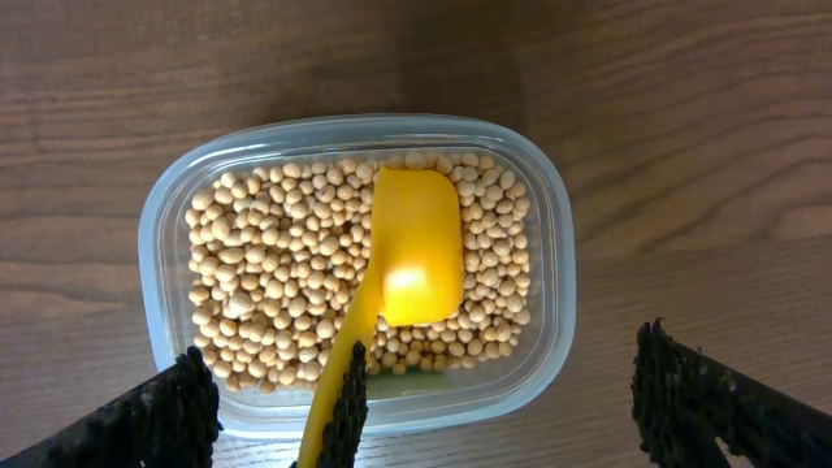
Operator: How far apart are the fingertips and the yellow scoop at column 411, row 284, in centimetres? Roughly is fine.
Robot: Around 6 cm.
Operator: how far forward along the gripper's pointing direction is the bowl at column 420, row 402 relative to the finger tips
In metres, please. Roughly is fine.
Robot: Around 0.05 m.
